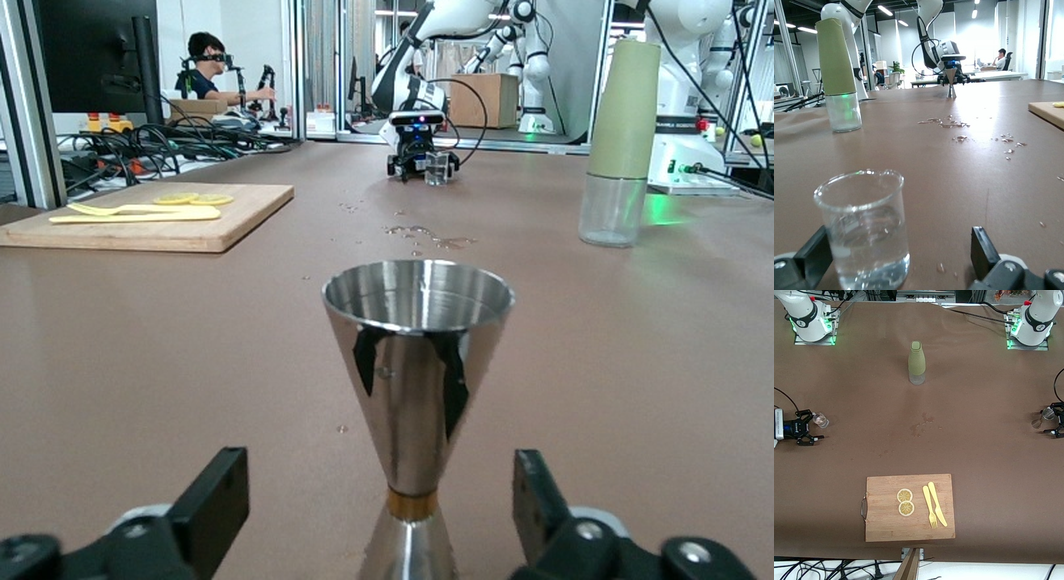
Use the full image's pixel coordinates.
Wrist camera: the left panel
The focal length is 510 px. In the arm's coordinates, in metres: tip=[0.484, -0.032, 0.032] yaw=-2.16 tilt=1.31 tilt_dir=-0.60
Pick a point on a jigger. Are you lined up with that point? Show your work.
Jigger: pixel (418, 385)
Where the gripper would land if lowered vertically: (383, 566)
Offset right in the image ≈ 0.010 m
Offset up in the image ≈ -0.038 m (as if seen from straight overhead; perspective puts the point's pixel above the landing spot)
Image right, in the arm's axes = (cos(yaw), sin(yaw)) = (cos(-2.16), sin(-2.16)) = (-0.556, -0.831)
Image up, in the arm's axes = (-sin(yaw), cos(yaw)) = (0.831, -0.556)
Move = offset right * image right + offset up * image up = 0.010 * (-0.556, -0.831) + (-0.038) * (0.831, -0.556) = (-0.037, 0.013) m
New position = tip + move = (0.484, -0.032) + (-0.037, 0.013) = (0.447, -0.019) m
Length of the move = sqrt((-0.037)^2 + 0.013^2) = 0.039 m
Lined up (within 0.02 m)? 0.039 >= 0.02, so no
